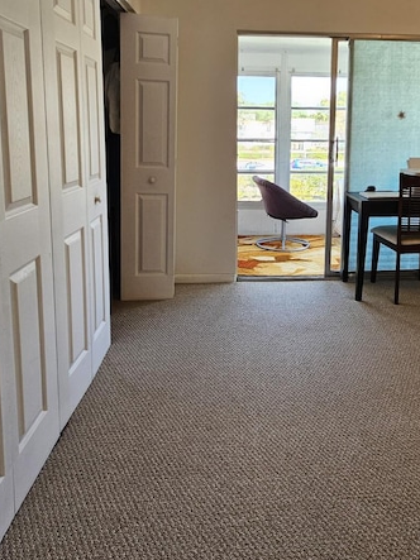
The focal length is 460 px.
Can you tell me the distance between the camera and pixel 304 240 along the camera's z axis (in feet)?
17.0

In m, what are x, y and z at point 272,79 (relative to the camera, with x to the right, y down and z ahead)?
(0.71, -2.29, 4.85)

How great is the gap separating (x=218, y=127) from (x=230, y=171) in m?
0.36

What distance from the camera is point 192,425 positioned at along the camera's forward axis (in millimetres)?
2106

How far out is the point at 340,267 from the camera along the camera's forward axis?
3.88 m

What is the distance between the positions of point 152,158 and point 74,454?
1.82m

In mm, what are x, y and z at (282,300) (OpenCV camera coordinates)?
(541, 114, 3394)

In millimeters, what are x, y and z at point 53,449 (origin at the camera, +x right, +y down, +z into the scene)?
(-567, 600, 2010)

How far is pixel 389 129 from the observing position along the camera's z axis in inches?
135

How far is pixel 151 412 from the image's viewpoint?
2.20m

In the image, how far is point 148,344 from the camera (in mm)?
2802

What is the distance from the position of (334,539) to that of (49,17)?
77.2 inches

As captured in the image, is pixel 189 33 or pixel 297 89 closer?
pixel 189 33

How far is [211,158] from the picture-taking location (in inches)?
139

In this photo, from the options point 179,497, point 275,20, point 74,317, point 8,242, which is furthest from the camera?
point 275,20

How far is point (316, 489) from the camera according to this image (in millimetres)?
1732

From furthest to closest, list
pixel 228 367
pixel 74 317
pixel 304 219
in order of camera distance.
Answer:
1. pixel 304 219
2. pixel 228 367
3. pixel 74 317

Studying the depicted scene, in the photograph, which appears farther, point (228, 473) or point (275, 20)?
point (275, 20)

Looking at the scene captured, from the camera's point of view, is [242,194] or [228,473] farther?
[242,194]

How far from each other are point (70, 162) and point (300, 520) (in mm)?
1539

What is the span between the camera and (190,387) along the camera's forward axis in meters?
2.38

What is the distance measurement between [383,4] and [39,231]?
3063 mm

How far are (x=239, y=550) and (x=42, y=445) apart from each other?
79 centimetres
